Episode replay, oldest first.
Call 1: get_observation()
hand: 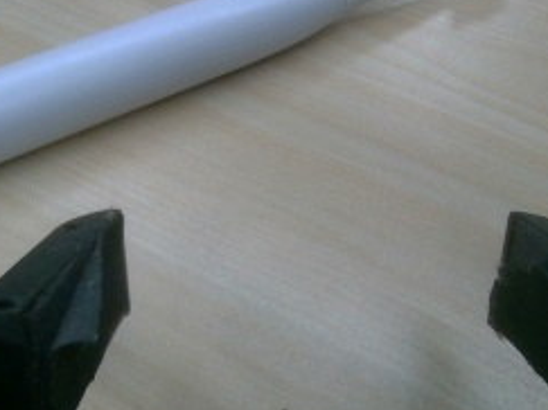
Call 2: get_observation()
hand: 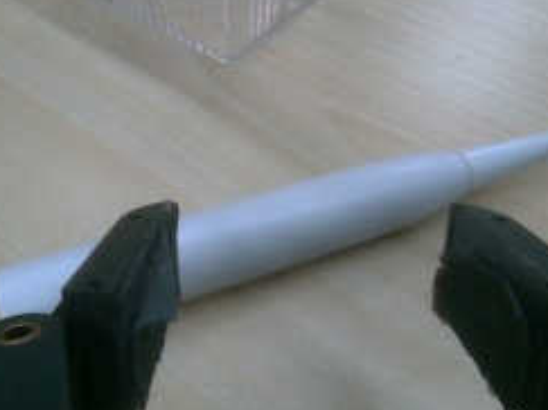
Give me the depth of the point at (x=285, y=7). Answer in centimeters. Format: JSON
{"result_cm": 21.9}
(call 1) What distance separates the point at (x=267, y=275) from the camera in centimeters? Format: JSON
{"result_cm": 13.4}
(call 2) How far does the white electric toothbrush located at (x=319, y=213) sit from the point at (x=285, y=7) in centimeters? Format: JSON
{"result_cm": 11.2}
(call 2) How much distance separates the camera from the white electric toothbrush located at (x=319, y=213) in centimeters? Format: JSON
{"result_cm": 15.4}
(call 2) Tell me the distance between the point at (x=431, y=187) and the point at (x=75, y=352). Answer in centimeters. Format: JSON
{"result_cm": 12.8}
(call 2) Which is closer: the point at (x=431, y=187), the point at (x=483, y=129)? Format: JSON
{"result": "point at (x=431, y=187)"}
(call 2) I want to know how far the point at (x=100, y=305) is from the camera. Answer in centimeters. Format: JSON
{"result_cm": 6.6}
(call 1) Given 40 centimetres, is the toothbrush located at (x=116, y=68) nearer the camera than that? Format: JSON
{"result": true}
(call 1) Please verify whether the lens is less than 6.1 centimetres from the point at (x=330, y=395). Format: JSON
{"result": false}
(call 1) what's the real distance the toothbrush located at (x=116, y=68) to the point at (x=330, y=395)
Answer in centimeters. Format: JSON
{"result_cm": 11.1}
